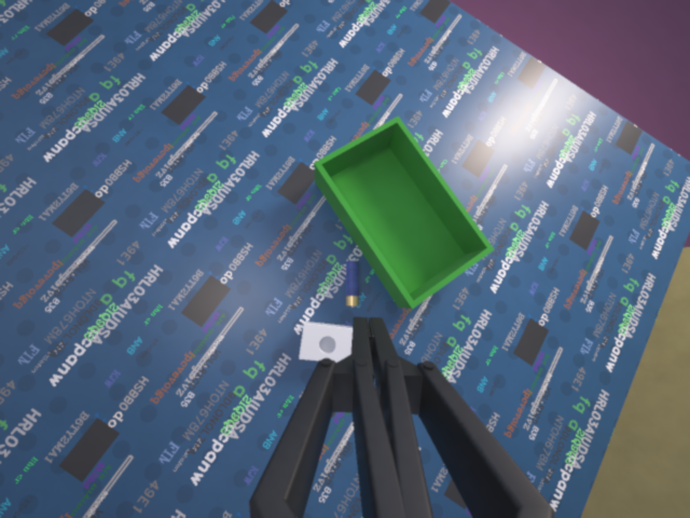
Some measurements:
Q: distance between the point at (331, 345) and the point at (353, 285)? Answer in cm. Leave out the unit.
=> 6.8
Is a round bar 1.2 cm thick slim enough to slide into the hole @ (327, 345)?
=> Yes
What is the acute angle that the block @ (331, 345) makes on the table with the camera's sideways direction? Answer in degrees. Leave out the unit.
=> 7
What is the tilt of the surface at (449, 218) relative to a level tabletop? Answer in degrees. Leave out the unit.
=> 90
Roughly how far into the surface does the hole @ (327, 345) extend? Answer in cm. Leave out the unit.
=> 0.8
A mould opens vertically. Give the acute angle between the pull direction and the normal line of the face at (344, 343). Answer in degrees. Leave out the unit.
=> 0
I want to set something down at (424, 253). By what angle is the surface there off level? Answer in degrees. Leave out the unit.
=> 0
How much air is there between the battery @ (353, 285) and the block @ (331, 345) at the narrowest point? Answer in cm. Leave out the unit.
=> 2.1
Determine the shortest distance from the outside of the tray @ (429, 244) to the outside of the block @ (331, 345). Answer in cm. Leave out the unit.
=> 4.7
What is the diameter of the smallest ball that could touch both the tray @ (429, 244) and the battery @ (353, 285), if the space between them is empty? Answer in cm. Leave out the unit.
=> 1.1
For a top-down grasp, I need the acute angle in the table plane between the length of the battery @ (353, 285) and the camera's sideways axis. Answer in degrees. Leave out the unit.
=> 90
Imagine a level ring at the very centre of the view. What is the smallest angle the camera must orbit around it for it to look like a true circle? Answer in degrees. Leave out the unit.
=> 11
